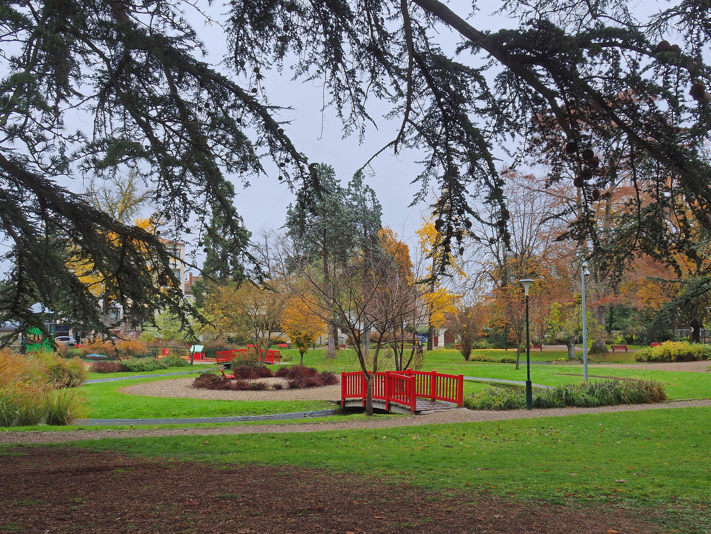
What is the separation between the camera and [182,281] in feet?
26.1

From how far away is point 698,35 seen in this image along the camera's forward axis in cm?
418

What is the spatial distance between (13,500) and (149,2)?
4.88 m

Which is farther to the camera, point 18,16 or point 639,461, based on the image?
point 639,461

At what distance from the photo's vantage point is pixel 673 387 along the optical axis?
1806cm

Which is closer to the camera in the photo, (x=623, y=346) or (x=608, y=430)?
(x=608, y=430)

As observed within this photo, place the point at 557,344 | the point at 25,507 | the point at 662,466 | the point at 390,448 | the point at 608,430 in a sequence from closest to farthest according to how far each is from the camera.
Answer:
1. the point at 25,507
2. the point at 662,466
3. the point at 390,448
4. the point at 608,430
5. the point at 557,344

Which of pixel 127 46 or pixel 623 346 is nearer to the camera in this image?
pixel 127 46

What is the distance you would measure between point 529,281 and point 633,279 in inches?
577

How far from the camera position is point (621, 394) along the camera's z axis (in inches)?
597

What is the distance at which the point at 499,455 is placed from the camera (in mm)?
8267

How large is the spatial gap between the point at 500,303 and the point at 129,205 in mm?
20719

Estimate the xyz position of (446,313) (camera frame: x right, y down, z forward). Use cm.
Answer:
(578, 296, 3304)

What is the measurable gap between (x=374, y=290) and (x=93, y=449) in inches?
287

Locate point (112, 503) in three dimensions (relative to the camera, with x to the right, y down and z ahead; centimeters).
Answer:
(-203, 198, 446)

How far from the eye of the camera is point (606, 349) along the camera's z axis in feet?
109

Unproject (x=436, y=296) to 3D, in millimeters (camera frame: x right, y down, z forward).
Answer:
(3138, 1134, 20124)

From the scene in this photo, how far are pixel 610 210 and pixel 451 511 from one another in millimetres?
24039

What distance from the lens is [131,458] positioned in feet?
23.9

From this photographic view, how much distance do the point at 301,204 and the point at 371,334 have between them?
26364 mm

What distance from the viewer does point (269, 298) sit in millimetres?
27761

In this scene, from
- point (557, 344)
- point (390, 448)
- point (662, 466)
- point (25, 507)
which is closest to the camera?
point (25, 507)

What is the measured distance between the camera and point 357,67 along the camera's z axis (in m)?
6.12
